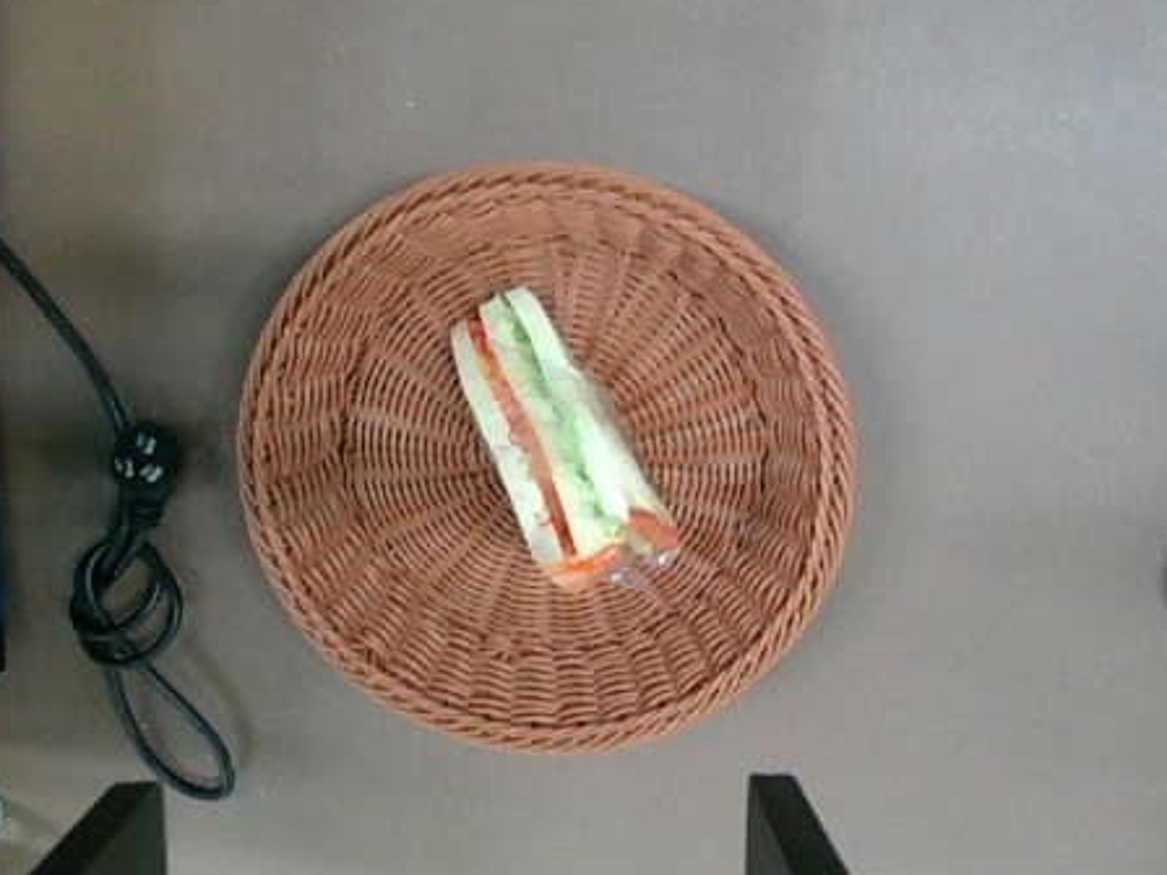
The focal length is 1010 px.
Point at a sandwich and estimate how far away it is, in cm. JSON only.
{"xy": [556, 438], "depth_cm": 45.3}
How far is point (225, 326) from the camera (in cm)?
53.3
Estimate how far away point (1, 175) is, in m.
0.522
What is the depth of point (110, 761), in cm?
59.1
